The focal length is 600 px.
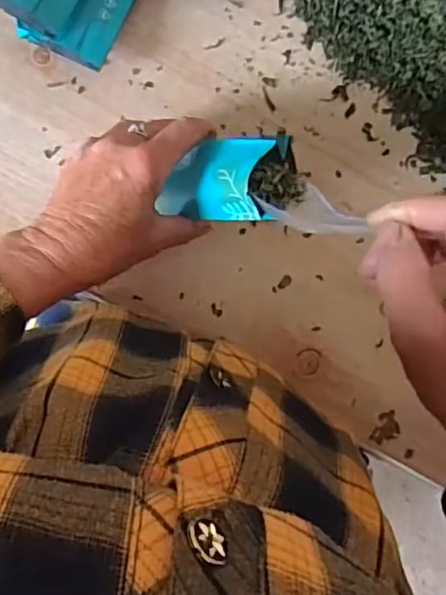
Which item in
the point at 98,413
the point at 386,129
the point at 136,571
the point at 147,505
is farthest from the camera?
the point at 386,129

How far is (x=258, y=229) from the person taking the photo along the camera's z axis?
450mm

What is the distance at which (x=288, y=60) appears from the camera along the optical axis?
18.10 inches

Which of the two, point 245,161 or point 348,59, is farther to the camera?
point 348,59

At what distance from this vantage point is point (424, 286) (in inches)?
10.89

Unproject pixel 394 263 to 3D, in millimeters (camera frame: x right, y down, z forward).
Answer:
(77, -16, 283)

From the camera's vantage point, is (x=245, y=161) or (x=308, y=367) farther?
(x=308, y=367)

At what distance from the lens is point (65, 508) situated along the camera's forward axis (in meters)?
0.180

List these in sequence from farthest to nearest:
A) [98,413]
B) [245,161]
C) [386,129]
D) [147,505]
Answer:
[386,129] → [245,161] → [98,413] → [147,505]

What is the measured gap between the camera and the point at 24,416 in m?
0.262

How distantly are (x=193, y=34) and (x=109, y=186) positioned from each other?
7.21 inches

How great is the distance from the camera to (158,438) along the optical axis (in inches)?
9.87

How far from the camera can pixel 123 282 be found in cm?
43.1

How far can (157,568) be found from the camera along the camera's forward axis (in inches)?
6.72

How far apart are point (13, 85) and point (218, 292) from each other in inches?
8.40

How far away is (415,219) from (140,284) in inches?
8.36

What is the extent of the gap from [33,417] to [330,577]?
13.9 cm

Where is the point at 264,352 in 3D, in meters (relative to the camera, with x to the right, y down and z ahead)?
(0.029, 0.040, 0.446)

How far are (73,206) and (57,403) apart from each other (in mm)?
119

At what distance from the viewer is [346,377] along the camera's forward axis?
453 mm

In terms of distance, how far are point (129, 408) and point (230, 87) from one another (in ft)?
0.927

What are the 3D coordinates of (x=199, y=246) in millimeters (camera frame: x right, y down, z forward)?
(-18, -37, 443)

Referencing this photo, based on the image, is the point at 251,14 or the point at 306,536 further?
the point at 251,14
